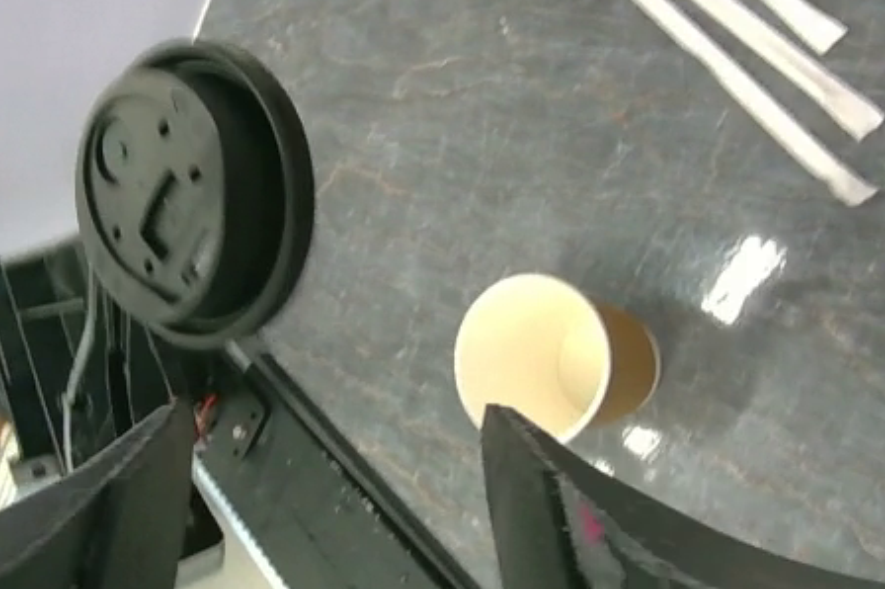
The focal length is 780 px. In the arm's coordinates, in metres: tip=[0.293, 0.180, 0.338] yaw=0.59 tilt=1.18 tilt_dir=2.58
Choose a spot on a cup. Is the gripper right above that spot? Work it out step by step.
Cup: at (552, 354)
Spot straight below the gripper: (798, 417)
Offset right in the image ≈ -0.127 m
Offset up in the image ≈ 0.038 m
Image right, in the arm's axes = (cos(yaw), sin(yaw)) = (cos(0.59), sin(0.59)) = (0.831, 0.556)
Image up, in the arm's axes = (-sin(yaw), cos(yaw)) = (-0.556, 0.831)
Move = offset right · image right + offset up · image up = -0.127 · (0.831, 0.556) + 0.038 · (-0.556, 0.831) = (-0.127, -0.039) m
Goal = tip + move = (0.293, 0.180) + (-0.127, -0.039) = (0.166, 0.141) m
Length of the move = √((-0.127)² + (-0.039)²) = 0.133 m
Lined up (within 0.02 m)? 0.133 ≥ 0.02, so no
